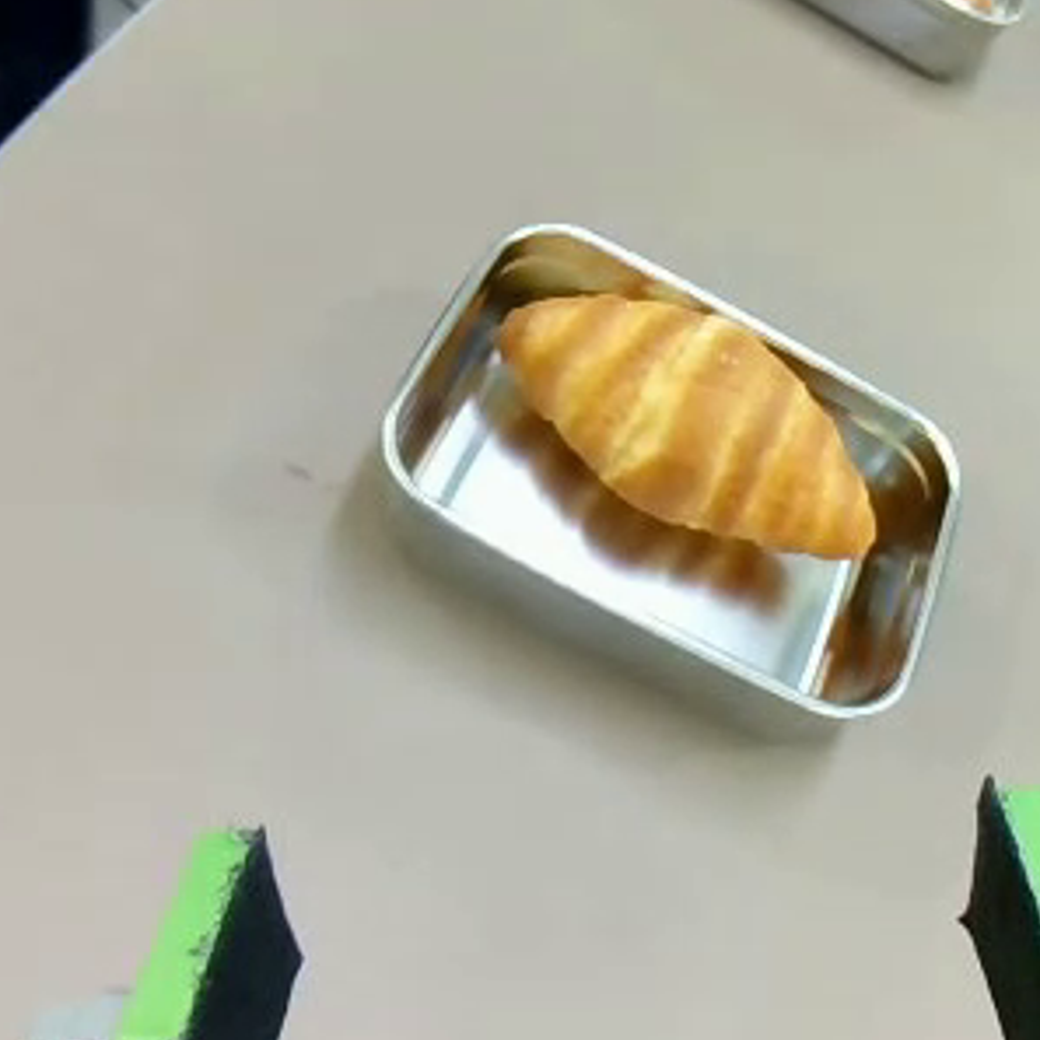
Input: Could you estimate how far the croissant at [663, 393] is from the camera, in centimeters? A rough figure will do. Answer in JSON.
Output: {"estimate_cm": 42}
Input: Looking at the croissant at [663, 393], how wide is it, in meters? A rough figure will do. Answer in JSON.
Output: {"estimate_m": 0.07}
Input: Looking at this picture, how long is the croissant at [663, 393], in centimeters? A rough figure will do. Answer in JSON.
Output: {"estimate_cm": 12}
